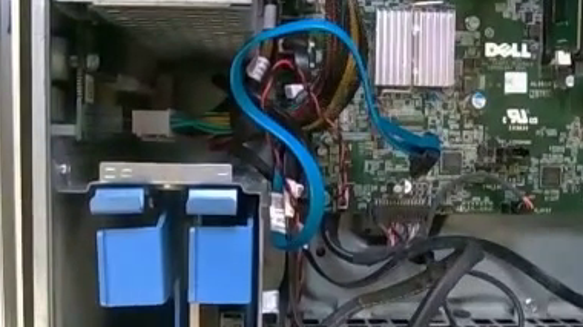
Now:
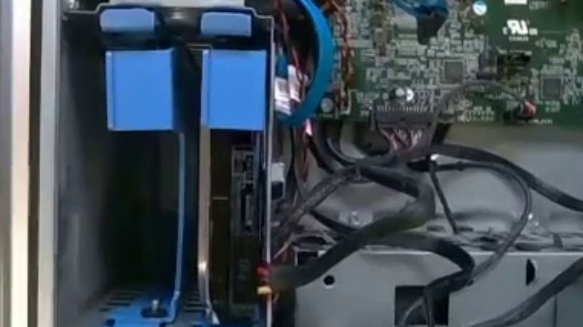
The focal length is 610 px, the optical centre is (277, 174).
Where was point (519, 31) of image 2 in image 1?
[519, 120]
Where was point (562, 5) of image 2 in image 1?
[563, 93]
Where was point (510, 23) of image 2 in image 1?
[509, 113]
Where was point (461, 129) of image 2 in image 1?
[459, 219]
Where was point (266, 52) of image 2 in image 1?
[253, 223]
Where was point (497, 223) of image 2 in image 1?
[495, 306]
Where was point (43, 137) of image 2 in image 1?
[36, 324]
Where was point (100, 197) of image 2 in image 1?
out of view
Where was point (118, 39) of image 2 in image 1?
[108, 218]
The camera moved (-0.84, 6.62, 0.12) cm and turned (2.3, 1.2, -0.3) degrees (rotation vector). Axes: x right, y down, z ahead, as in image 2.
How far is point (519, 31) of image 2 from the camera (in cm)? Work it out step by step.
Same point in image 1: (519, 120)
Lens distortion: small
Corrected for the turn = (519, 120) rotated by (-2.3, -1.2, 0.3) degrees = (504, 146)
Disparity in y = 146 - 31 = 115 px
Pixels from centre = 146 - 174 = -28 px
Depth = (focal length * move down - pixels from centre * move ahead) / disparity = (610 * 6.62 - (-28) * 0.12) / 115 = (4038.2 - (-3.36)) / 115 = 4041.56 / 115 = 35.1 cm
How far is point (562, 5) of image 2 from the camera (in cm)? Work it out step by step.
Same point in image 1: (563, 93)
Lens distortion: small
Corrected for the turn = (563, 93) rotated by (-2.3, -1.2, 0.3) degrees = (547, 120)
Disparity in y = 120 - 5 = 115 px
Pixels from centre = 120 - 174 = -54 px
Depth = (focal length * move down - pixels from centre * move ahead) / disparity = (610 * 6.62 - (-54) * 0.12) / 115 = (4038.2 - (-6.48)) / 115 = 4044.68 / 115 = 35.2 cm
